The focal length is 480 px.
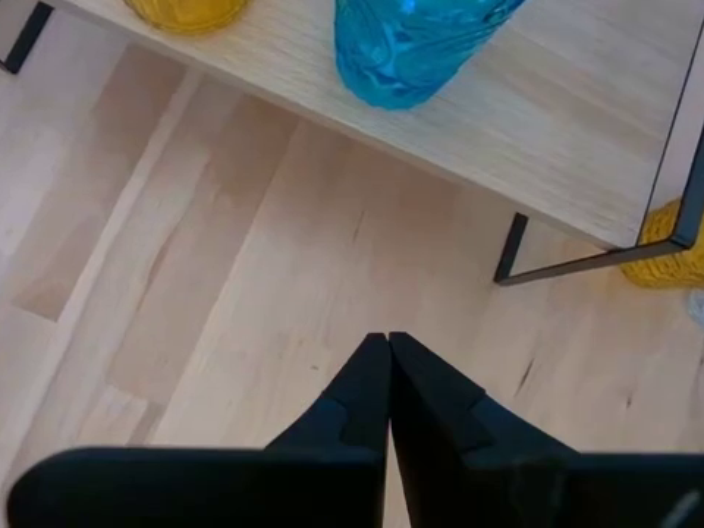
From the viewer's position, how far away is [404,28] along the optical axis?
15.2 centimetres

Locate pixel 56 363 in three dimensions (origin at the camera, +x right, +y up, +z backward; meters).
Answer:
(-0.204, -0.068, -0.319)

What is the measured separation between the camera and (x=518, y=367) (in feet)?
1.210

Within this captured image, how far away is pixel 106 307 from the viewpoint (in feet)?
1.081

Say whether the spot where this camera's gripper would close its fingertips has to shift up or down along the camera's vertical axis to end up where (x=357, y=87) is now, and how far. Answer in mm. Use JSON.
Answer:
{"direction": "up", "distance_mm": 99}

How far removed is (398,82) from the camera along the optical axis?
0.191 meters

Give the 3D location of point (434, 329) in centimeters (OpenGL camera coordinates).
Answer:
(6.3, -5.0, -36.3)

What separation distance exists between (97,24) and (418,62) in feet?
0.514

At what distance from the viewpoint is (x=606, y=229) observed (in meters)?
0.232

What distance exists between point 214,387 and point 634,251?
0.889ft

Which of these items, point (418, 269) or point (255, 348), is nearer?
point (255, 348)

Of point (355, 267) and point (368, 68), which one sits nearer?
point (368, 68)

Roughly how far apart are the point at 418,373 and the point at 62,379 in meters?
0.322

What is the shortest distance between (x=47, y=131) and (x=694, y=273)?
46.9cm

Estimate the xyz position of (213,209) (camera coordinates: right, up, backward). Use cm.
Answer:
(-10.3, 4.1, -35.0)

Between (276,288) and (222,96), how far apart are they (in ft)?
0.504

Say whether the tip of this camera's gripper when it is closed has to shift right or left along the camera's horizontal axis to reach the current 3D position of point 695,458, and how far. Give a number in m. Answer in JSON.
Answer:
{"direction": "right", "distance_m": 0.018}

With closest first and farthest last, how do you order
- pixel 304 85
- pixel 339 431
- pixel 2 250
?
1. pixel 339 431
2. pixel 304 85
3. pixel 2 250

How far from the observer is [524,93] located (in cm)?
23.6

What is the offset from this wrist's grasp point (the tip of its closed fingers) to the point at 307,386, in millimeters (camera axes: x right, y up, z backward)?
(-40, -68, -233)

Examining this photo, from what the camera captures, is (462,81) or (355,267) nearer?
(462,81)

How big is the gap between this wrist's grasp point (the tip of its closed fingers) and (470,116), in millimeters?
159

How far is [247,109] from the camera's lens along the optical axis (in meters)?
0.364

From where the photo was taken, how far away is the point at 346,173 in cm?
36.9

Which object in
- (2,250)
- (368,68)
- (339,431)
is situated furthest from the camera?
(2,250)

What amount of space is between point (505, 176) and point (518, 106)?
0.037 m

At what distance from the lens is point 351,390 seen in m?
0.074
